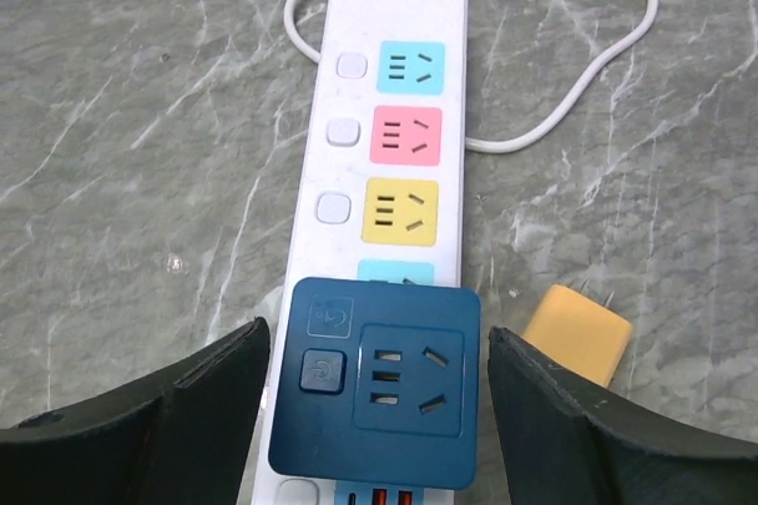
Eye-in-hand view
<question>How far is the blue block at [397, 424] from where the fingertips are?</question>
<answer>approx 2.7 centimeters</answer>
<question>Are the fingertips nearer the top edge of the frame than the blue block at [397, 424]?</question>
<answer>Yes.</answer>
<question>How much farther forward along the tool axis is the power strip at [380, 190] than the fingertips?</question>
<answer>9.7 centimeters along the approach axis.</answer>
